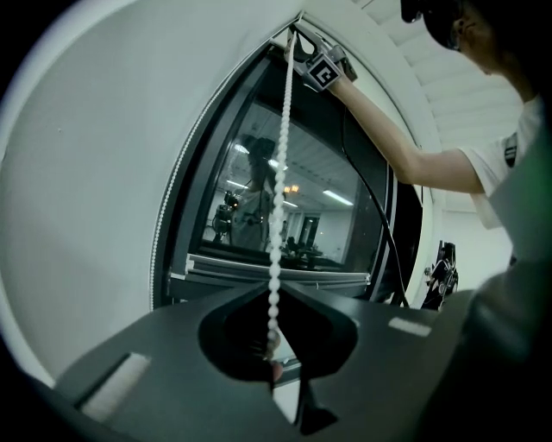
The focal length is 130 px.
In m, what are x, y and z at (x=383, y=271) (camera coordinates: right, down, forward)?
(0.557, 0.268, 0.532)

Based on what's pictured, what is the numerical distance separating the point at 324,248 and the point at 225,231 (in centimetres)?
31.4

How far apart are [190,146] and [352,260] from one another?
635 mm

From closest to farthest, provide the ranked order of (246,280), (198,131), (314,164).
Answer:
(198,131), (246,280), (314,164)

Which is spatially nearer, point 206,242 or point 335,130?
point 206,242

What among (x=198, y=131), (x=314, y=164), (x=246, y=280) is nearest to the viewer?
(x=198, y=131)

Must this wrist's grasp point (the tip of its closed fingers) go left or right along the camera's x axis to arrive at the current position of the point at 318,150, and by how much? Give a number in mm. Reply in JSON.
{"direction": "right", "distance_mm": 135}

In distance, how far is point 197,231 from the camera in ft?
0.795

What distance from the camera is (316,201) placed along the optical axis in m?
0.388

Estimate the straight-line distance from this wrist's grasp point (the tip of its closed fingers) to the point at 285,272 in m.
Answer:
0.236

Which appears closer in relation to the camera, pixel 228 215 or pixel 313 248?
pixel 228 215

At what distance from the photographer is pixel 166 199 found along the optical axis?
189 mm

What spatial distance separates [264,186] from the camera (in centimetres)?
30.6

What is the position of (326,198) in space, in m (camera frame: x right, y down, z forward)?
(0.167, -0.068, 0.407)

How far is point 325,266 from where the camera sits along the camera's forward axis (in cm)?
41.6

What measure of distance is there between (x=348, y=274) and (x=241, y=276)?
1.370ft

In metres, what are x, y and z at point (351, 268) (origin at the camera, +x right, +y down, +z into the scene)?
(0.319, 0.207, 0.482)

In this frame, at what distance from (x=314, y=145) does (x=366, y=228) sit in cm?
42.2

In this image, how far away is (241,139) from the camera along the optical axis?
0.275 m

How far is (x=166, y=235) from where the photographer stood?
0.191 metres

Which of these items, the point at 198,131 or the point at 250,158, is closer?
the point at 198,131

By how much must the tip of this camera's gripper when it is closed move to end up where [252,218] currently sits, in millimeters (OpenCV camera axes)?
(-62, -56, 188)

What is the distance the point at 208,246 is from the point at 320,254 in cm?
33.1

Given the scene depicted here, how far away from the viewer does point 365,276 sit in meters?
0.513

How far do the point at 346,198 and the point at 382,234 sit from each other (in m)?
0.320

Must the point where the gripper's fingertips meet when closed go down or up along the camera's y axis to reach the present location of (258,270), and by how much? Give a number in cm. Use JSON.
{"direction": "down", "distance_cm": 6.7}

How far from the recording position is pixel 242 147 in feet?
0.911
